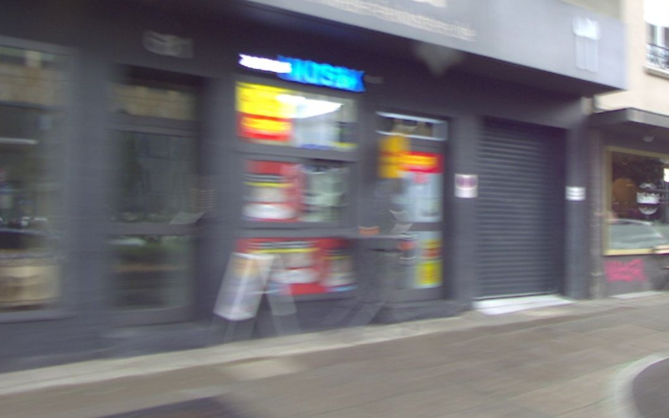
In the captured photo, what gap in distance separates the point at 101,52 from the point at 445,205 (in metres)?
4.53

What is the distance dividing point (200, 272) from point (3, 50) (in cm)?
270

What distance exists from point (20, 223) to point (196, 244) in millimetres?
1837

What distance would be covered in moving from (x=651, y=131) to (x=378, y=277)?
6177mm

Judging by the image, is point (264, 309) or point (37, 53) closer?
point (37, 53)

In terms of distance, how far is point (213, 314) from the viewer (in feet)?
22.1

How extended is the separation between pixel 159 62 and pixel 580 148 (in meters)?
6.50

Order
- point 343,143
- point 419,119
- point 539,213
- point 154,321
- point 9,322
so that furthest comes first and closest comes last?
point 539,213
point 419,119
point 343,143
point 154,321
point 9,322

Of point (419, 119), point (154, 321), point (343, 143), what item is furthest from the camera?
point (419, 119)

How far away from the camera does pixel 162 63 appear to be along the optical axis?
21.5ft

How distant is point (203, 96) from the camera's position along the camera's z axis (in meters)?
7.04

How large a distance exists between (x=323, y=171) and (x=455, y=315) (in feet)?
8.15

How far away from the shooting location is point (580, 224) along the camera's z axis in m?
9.70

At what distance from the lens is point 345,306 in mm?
7204

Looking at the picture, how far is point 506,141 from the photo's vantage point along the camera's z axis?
30.4ft

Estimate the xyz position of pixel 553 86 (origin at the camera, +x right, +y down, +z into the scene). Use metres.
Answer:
(3.35, -1.81, 9.36)

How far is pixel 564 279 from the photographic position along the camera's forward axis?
9.63m

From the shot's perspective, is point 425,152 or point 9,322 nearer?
point 9,322

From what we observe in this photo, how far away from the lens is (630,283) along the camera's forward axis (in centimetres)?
1041

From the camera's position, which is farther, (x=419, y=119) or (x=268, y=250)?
(x=419, y=119)

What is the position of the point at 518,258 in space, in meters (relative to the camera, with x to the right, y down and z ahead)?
(2.81, 0.73, 9.37)

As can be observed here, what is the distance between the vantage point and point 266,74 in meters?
7.05

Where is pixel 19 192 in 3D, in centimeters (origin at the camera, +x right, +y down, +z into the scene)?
(-332, -16, 727)
